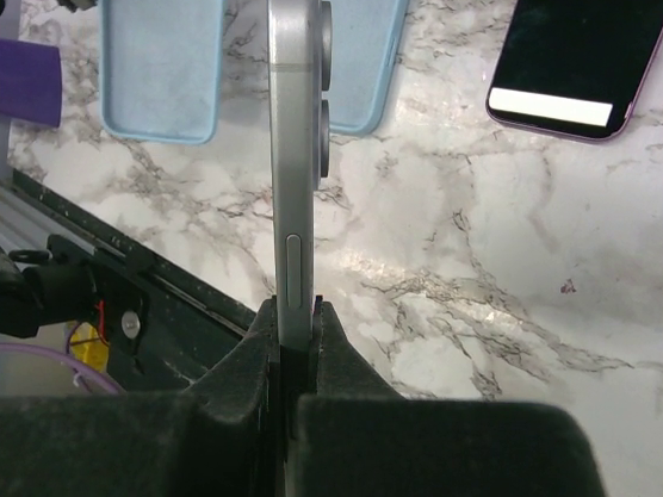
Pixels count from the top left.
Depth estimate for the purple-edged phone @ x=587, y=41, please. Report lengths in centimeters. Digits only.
23.1
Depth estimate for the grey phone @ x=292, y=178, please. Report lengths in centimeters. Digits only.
8.9
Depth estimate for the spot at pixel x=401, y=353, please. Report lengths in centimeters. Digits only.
30.6
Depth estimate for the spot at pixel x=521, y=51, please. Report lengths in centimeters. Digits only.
24.9
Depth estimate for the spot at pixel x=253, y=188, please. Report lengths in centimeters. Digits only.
37.1
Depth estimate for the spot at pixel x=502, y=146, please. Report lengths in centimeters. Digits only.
26.5
